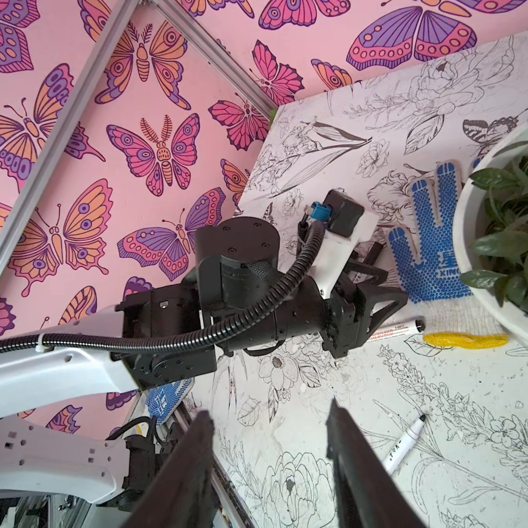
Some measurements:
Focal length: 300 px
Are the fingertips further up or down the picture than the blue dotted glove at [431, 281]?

down

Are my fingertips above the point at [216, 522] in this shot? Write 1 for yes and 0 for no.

1

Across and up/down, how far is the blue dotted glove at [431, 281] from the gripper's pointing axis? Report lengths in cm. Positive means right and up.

19.3, -9.3

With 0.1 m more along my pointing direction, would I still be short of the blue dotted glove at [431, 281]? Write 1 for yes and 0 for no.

1

